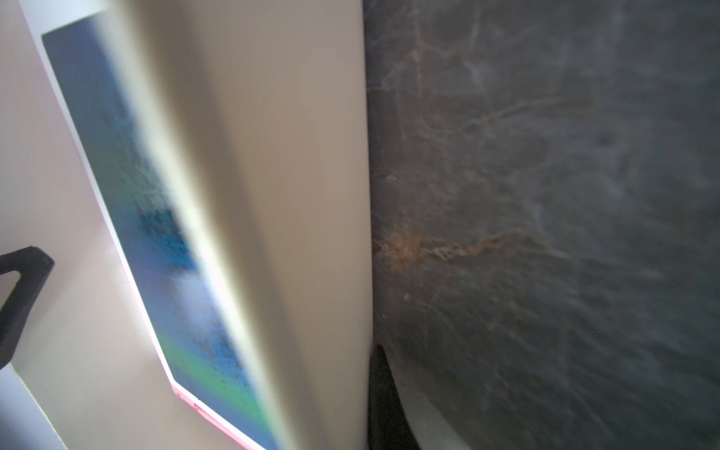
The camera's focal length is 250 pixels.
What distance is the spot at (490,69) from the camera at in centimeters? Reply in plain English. That's 4.8 centimeters.
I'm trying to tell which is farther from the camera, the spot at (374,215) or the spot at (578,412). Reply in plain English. The spot at (374,215) is more distant.
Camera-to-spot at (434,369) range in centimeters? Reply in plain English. The depth is 8.2 centimeters.
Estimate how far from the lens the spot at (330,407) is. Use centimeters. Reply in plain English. The camera is 6.7 centimeters from the spot at (330,407).
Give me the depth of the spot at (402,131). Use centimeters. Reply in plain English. The depth is 6.8 centimeters.
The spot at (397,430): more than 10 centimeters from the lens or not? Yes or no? No.
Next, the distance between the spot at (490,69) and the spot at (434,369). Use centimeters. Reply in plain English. Looks like 7.9 centimeters.
